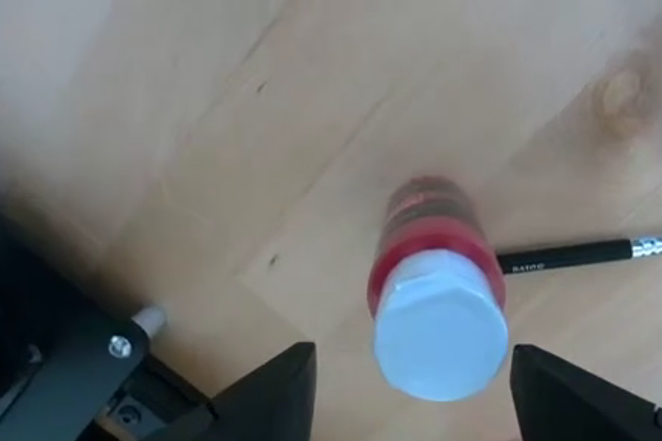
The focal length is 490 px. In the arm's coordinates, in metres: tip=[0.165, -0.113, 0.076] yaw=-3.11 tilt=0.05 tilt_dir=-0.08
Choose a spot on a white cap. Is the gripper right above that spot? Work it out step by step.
White cap: at (442, 326)
Going straight down, the gripper lands at: (412, 364)
Offset right in the image ≈ 0.005 m
Offset up in the image ≈ 0.013 m
Image right, in the arm's axes = (cos(yaw), sin(yaw)) = (cos(-3.11), sin(-3.11)) = (-1.000, -0.032)
Image up, in the arm's axes = (-sin(yaw), cos(yaw)) = (0.032, -1.000)
Move = offset right * image right + offset up * image up = 0.005 * (-1.000, -0.032) + 0.013 * (0.032, -1.000) = (-0.005, -0.013) m
Target = tip + move = (0.165, -0.113) + (-0.005, -0.013) = (0.160, -0.126) m
Length of the move = sqrt((-0.005)^2 + (-0.013)^2) = 0.014 m
Lined up (within 0.02 m)? 0.014 < 0.02, so yes
